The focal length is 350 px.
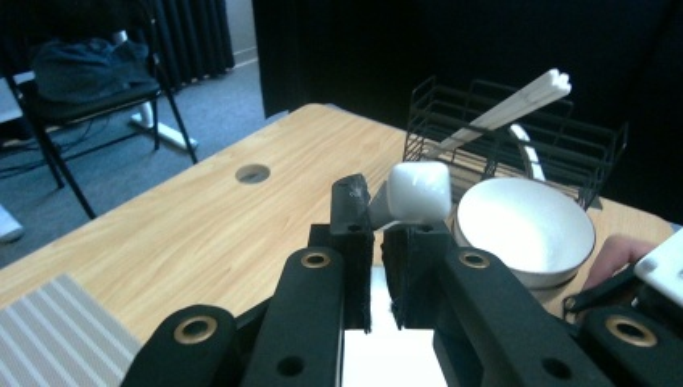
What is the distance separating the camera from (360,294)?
3.12 inches

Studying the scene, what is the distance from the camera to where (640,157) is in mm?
1063

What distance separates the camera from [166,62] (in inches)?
81.96

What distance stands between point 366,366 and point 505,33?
1.188 m

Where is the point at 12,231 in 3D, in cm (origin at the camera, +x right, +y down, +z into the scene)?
(-114.7, 12.8, 120.9)

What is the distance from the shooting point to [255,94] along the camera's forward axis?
2223 mm

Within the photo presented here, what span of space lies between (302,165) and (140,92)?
98.2cm

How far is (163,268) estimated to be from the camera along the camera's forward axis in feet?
1.218

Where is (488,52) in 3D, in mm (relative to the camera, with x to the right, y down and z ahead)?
(502, -484, 1186)

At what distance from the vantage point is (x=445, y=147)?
44.1cm

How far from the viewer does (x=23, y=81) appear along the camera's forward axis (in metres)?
1.117

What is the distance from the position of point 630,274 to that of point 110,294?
0.439 m

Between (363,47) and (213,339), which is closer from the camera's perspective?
(213,339)

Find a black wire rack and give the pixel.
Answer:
(598, 136)

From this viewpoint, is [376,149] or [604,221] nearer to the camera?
[604,221]

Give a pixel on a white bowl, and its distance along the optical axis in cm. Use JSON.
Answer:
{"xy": [522, 226], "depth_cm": 34.5}

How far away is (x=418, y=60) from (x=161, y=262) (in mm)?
1248

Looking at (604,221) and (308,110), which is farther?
(308,110)

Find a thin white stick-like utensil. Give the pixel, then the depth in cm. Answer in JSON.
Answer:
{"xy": [516, 108], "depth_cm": 31.2}

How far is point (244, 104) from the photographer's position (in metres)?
2.106
